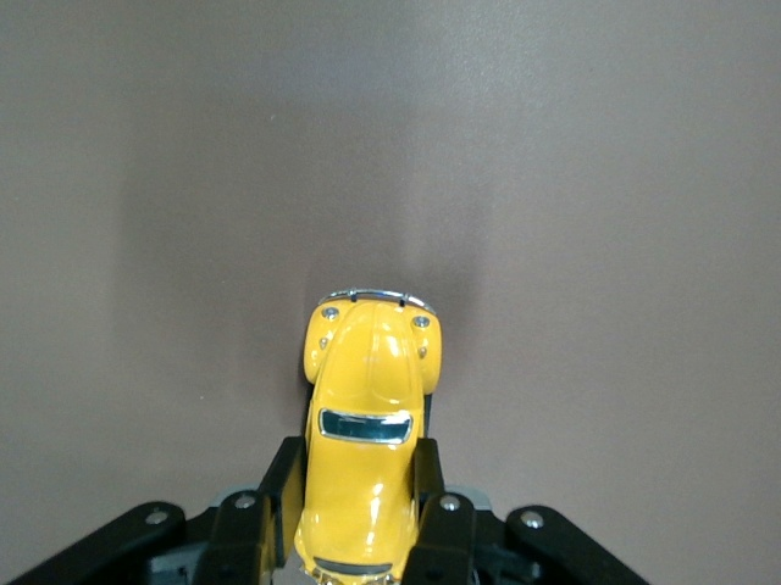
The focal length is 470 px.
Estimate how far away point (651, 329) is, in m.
0.187
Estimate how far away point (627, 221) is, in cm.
18.5
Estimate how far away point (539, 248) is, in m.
0.184
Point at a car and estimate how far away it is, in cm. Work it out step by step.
Position in the image: (367, 421)
Edge pixels: (305, 434), (417, 439)
Size in the image = sqrt((417 - 305)**2 + (439 - 434)**2) = 112 px
Real size ~ 3.5 cm
Distance from the camera = focal length * real size / size in the image = 470 * 3.5 / 112 = 14.7 cm
